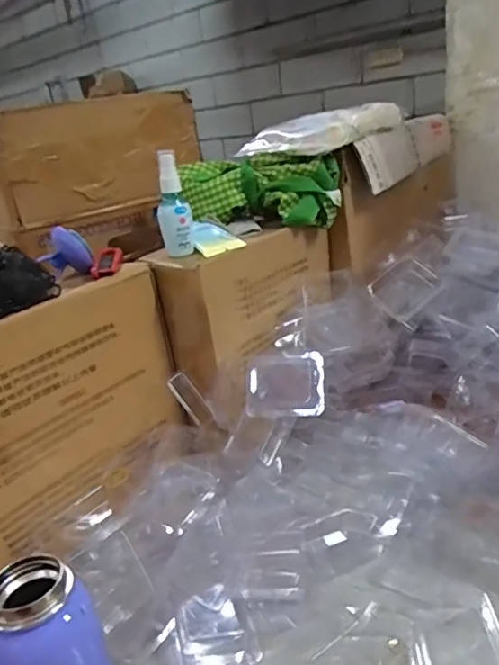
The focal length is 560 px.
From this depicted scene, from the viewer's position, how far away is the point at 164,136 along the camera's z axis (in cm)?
90.0

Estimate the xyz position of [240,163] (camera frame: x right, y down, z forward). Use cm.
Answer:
(-1.2, -23.4, 77.8)

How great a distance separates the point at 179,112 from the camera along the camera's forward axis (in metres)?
0.895

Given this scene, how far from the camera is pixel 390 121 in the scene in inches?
32.65

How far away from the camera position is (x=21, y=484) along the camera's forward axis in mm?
567

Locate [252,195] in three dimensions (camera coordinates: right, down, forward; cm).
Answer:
(0.4, -18.9, 77.9)

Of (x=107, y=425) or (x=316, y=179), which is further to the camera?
(x=316, y=179)

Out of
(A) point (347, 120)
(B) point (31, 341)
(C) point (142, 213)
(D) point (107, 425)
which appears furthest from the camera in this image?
(C) point (142, 213)

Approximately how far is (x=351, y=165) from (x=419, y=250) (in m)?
0.156

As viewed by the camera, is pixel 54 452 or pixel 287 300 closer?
pixel 54 452

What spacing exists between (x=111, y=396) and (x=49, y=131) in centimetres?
40.8

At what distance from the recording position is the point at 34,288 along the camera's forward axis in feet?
1.862

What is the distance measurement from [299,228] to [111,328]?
1.010 ft

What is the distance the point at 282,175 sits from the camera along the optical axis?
0.751 metres

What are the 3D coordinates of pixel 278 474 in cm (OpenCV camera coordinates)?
(3.4, 16.7, 65.8)

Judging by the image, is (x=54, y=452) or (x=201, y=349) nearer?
(x=54, y=452)

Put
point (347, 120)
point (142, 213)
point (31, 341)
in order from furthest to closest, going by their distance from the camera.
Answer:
point (142, 213), point (347, 120), point (31, 341)

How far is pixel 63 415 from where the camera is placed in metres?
0.594

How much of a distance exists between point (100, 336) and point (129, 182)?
0.362 metres

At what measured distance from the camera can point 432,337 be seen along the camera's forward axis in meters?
0.756

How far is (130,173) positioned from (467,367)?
57.7cm

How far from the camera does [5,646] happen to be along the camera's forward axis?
375 mm

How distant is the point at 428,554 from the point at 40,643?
1.168 feet
